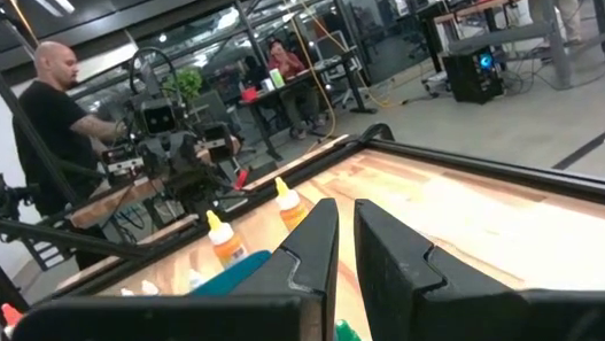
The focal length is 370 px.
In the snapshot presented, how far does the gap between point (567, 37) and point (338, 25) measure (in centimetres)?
284.9

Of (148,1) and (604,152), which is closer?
(604,152)

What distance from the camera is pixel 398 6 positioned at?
4.979 metres

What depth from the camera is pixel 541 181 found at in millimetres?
423

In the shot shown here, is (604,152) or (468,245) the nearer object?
(468,245)

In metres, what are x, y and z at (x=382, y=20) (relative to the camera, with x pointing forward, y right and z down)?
(5.146, 1.133, -2.121)

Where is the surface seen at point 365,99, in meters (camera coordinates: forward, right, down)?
(5.452, 0.931, -1.052)

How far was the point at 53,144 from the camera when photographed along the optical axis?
1925 mm

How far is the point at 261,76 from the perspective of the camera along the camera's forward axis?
16.298 ft

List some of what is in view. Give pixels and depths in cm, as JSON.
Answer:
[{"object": "table", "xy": [444, 206], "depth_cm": 47.6}]

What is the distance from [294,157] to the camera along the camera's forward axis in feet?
14.703

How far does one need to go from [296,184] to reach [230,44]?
14.853ft

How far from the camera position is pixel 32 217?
75.46 inches

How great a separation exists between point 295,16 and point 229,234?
4939 millimetres

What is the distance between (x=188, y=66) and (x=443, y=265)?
17.110 feet

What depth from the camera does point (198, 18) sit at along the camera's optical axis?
4.781 metres

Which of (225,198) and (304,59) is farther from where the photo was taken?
(304,59)

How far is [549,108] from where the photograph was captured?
2.783 meters
